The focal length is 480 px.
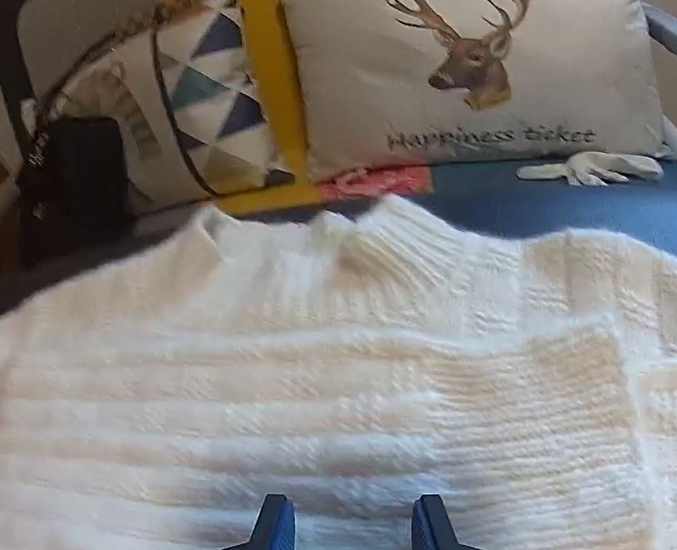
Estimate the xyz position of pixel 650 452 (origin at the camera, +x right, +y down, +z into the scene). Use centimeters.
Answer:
(9.6, 4.9, 11.8)

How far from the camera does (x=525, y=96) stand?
551 mm

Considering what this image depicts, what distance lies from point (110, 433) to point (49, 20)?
3.137ft

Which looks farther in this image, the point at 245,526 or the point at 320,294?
the point at 320,294

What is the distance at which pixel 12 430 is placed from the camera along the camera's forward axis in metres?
0.198

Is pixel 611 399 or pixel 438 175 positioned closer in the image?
pixel 611 399

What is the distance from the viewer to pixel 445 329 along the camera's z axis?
18.2 centimetres

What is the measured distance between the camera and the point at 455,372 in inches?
5.80

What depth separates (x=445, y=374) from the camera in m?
0.147

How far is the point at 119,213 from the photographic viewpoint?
2.332 feet

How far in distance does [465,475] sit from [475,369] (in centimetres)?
3.6

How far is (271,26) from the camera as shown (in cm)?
67.2

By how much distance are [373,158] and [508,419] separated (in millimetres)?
548

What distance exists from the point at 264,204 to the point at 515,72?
38.9 cm

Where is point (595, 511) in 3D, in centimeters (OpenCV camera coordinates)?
(7.0, 6.0, 10.4)

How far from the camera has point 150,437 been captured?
0.167m

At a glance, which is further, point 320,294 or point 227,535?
point 320,294
